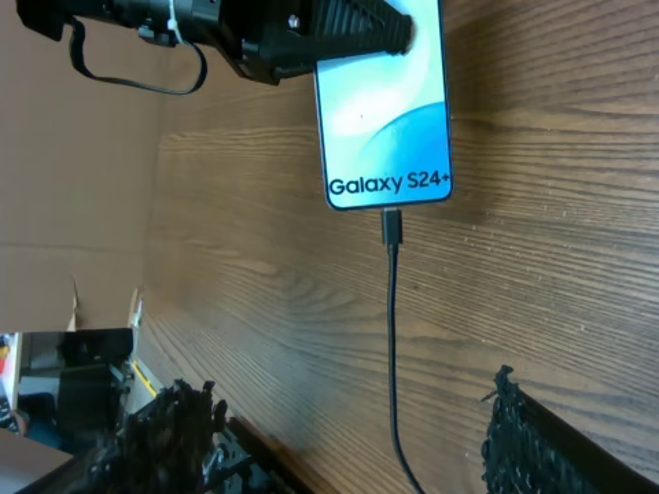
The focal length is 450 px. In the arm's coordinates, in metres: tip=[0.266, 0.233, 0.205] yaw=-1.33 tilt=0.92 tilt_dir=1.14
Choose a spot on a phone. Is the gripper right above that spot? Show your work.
Phone: at (380, 91)
Going straight down, the gripper lands at: (637, 335)
Gap right in the image ≈ -0.096 m
Gap up in the image ≈ 0.136 m
Image right, in the arm's axes = (cos(yaw), sin(yaw)) = (cos(-1.33), sin(-1.33)) = (0.238, -0.971)
Image up, in the arm's axes = (-sin(yaw), cos(yaw)) = (0.971, 0.238)
Move = gap right × image right + gap up × image up = -0.096 × (0.238, -0.971) + 0.136 × (0.971, 0.238) = (0.109, 0.126) m
Target = tip + move = (0.266, 0.233) + (0.109, 0.126) = (0.375, 0.359) m
Distance to move = √(0.109² + 0.126²) = 0.167 m
Lined up (within 0.02 m)? 0.167 ≥ 0.02, so no
